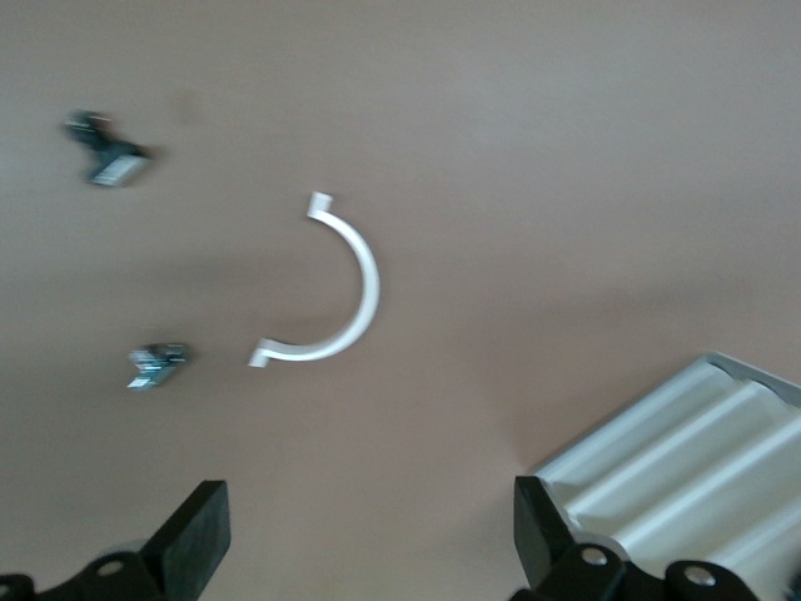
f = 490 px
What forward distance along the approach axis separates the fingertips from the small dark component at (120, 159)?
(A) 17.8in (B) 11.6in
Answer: B
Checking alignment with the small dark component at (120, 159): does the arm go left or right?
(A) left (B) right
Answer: A
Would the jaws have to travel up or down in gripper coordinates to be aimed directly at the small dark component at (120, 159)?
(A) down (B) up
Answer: B
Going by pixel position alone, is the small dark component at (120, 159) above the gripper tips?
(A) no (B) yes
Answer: B
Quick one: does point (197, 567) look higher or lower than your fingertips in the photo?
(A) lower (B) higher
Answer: A
